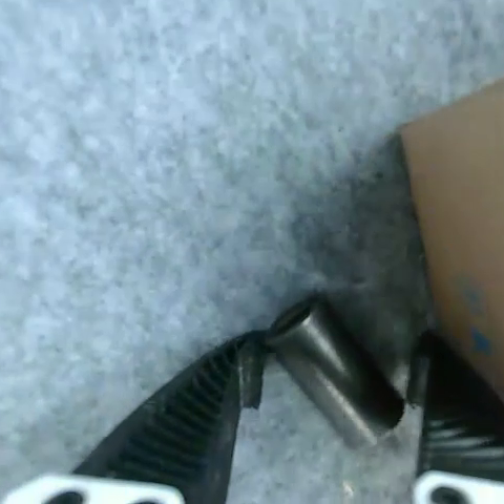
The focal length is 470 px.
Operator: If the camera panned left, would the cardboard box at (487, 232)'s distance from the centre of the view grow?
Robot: yes
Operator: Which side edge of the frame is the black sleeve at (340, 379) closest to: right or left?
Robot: right
